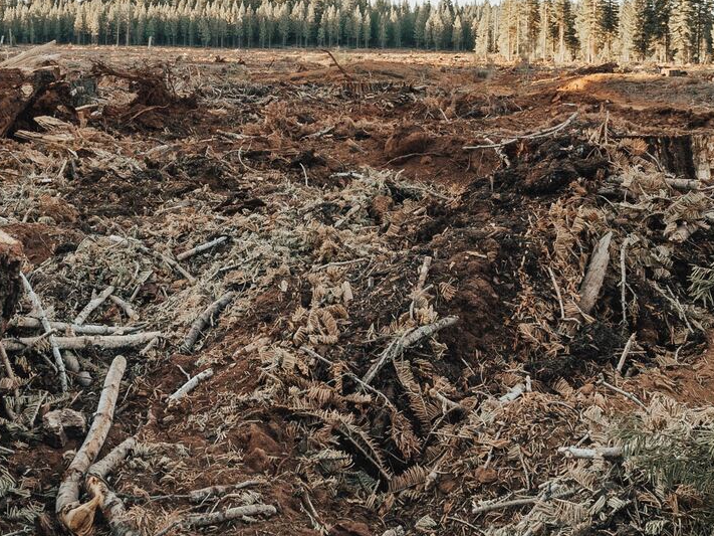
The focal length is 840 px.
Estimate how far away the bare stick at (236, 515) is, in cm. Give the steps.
Opposite edges: (184, 521), (277, 508)
True span ≈ 39.8 cm
Apparent span = √((277 − 184)² + (521 − 508)²) = 94 px
Depth = focal length × true span / apparent span = 840 × 39.8 / 94 = 355.7 cm
